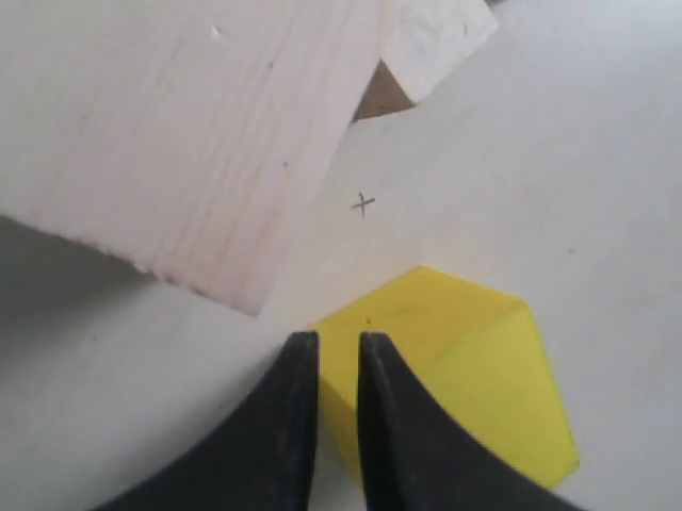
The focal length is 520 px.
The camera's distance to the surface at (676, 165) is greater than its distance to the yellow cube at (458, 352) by 11.1 centimetres.
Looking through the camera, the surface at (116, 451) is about 17.1 centimetres away.
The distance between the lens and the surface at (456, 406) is 14.7 centimetres.
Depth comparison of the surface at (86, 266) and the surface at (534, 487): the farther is the surface at (86, 266).
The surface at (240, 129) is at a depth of 9.2 centimetres.
